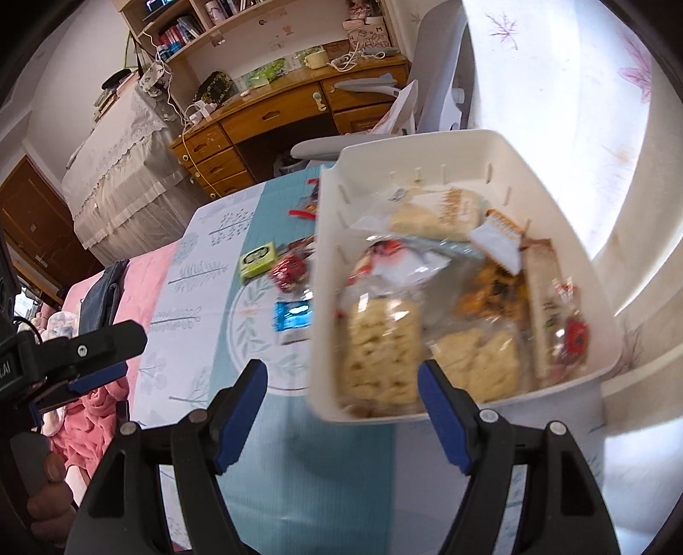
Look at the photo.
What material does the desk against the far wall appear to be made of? Brown wood
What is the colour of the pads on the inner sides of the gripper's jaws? Dark blue
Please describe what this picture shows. A robotic gripper is positioned before a pale bin of packaged snacks, with a few more packets lying on the cloth-covered table beside it, in a furnished room with a desk and a curtain.
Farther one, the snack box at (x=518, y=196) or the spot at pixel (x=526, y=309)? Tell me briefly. It's the snack box at (x=518, y=196).
